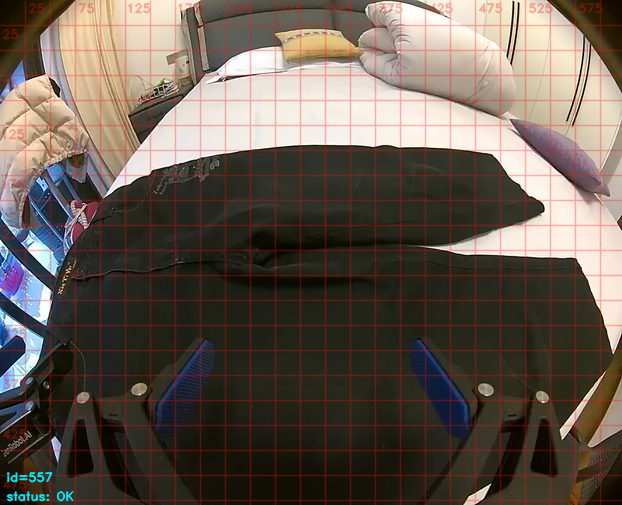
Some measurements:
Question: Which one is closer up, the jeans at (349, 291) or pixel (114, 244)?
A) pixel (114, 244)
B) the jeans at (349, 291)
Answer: B

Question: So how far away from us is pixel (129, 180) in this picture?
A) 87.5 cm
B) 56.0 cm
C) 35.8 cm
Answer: C

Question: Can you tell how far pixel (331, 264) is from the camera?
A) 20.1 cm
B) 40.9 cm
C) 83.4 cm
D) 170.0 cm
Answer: A

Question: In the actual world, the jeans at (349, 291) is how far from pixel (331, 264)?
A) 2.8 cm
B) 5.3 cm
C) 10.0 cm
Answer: A

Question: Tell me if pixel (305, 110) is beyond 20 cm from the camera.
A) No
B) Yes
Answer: B

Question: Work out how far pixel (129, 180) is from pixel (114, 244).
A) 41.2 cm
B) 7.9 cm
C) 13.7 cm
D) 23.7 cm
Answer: D

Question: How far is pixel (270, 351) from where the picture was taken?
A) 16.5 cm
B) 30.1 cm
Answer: A

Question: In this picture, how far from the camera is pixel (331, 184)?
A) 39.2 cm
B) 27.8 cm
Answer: B

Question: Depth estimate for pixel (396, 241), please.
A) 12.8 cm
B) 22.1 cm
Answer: B

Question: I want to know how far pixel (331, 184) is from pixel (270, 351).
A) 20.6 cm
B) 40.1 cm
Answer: A

